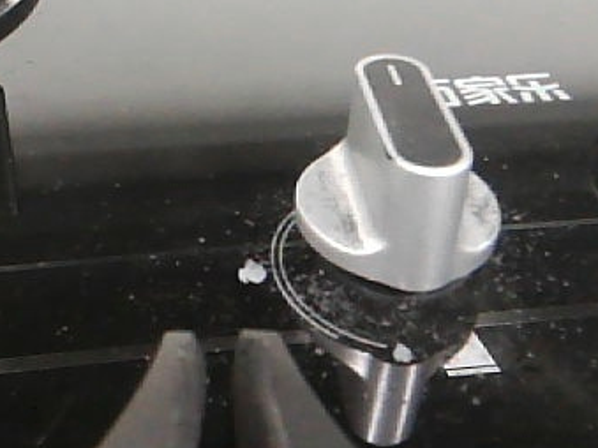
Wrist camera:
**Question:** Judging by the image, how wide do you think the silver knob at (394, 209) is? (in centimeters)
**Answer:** 3.7 cm

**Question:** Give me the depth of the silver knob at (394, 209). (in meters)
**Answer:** 0.160 m

